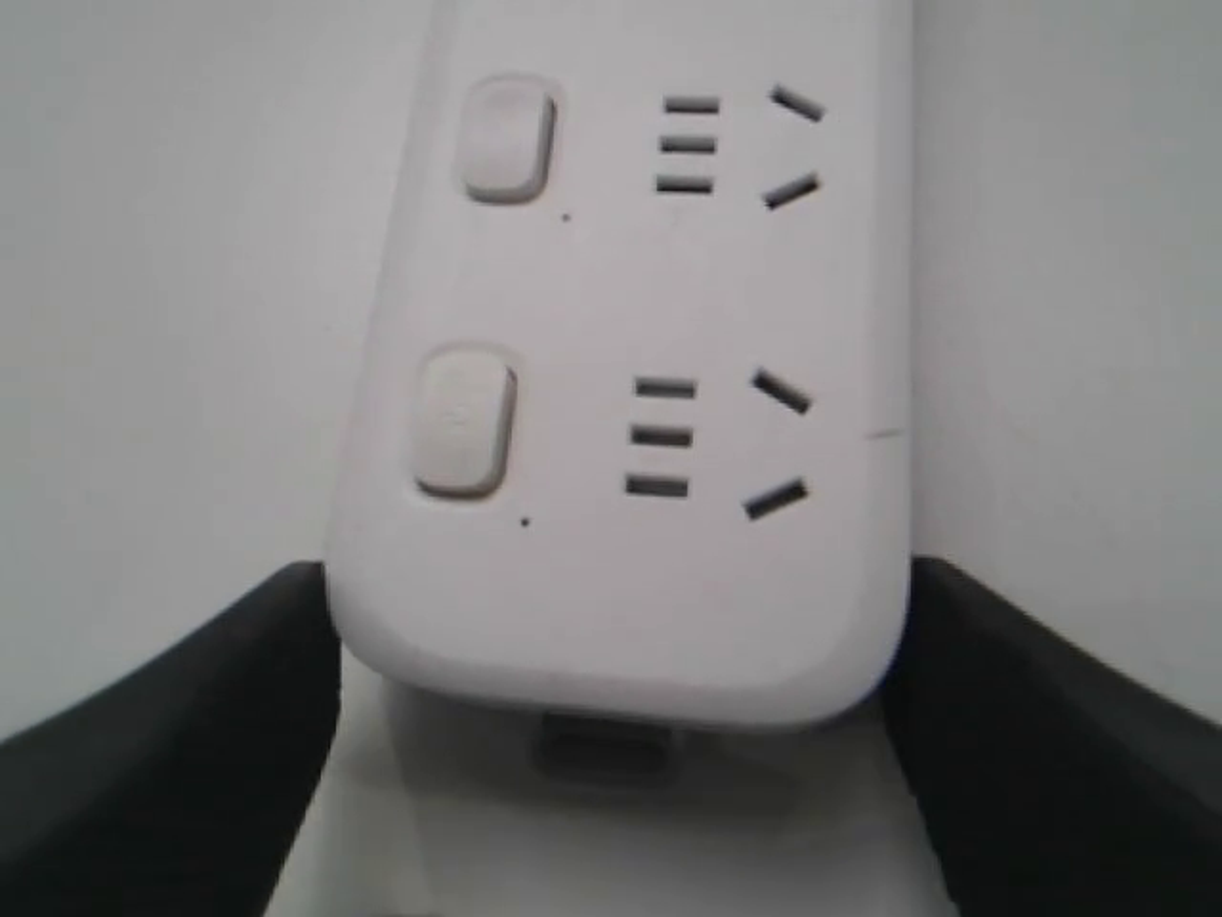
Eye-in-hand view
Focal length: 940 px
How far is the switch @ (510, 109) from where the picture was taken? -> 13.3 cm
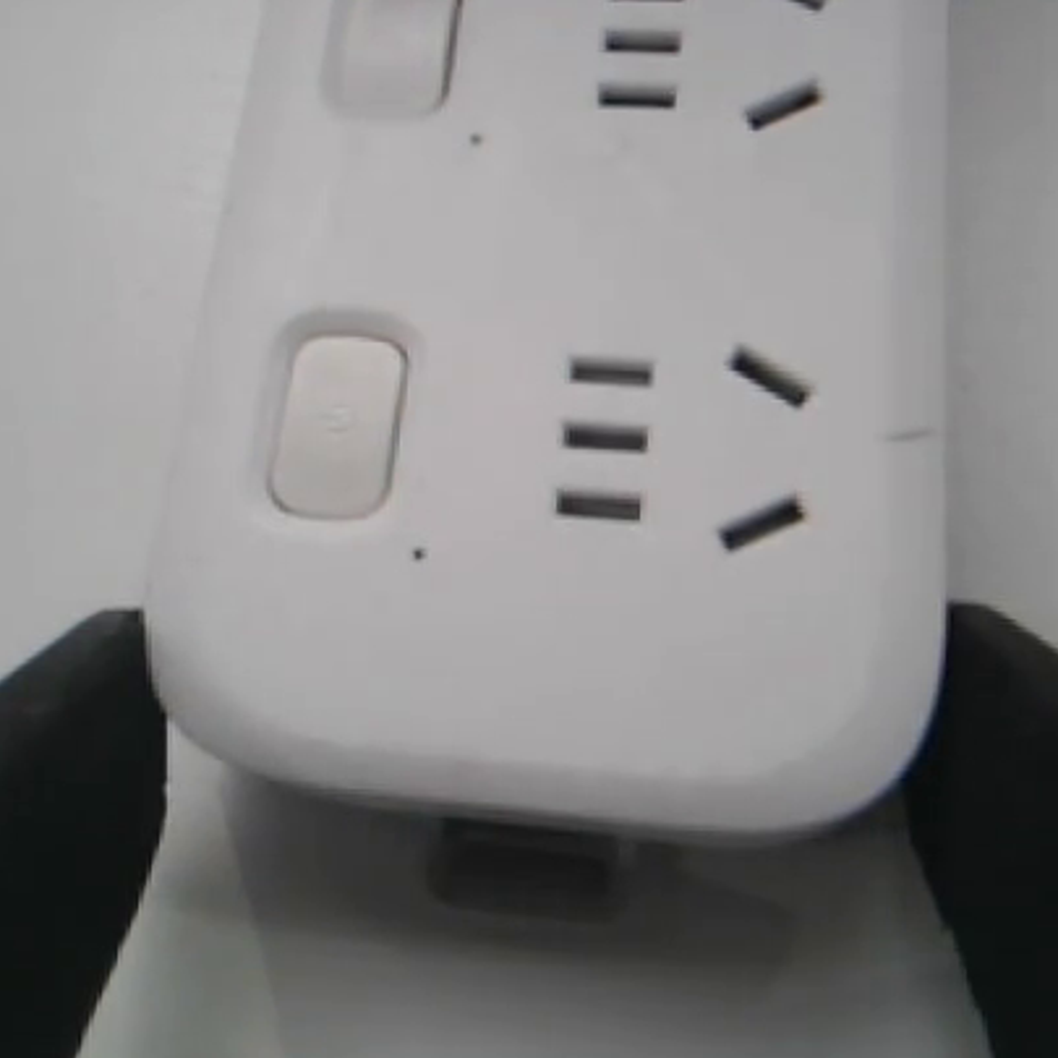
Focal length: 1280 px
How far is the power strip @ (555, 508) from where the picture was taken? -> 11.3 cm
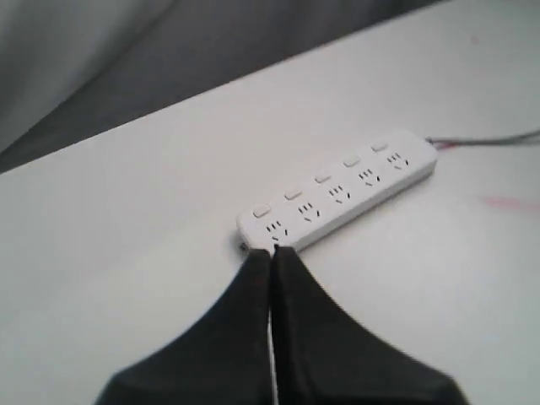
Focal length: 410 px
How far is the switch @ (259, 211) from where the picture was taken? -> 44.7 cm
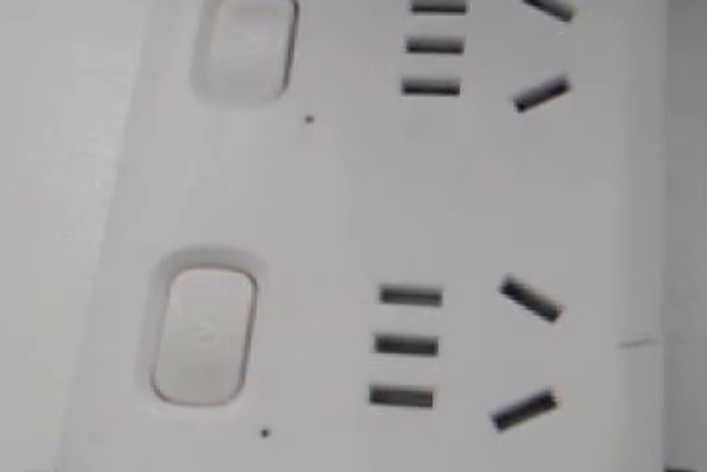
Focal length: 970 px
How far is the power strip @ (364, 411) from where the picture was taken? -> 11.2 cm
